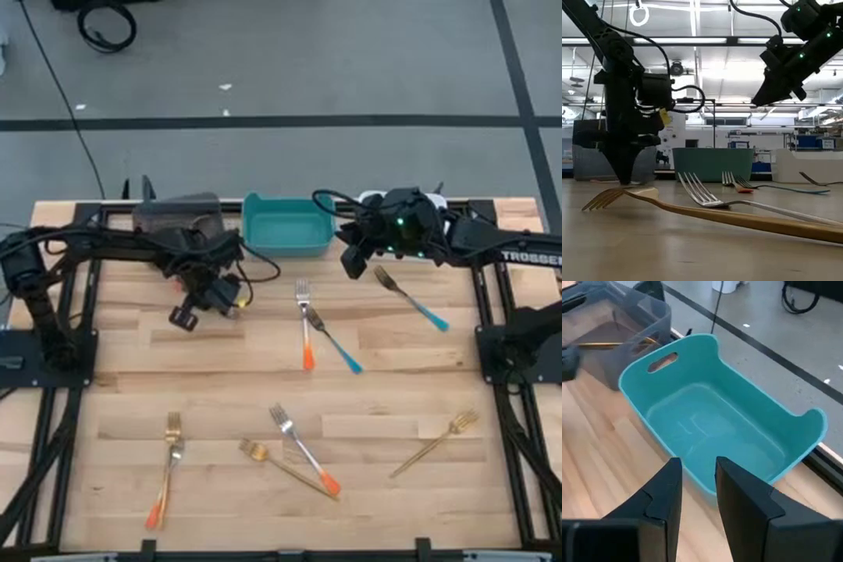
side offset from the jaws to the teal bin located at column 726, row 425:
Right: 5.4 cm
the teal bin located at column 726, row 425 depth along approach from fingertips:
21.5 cm
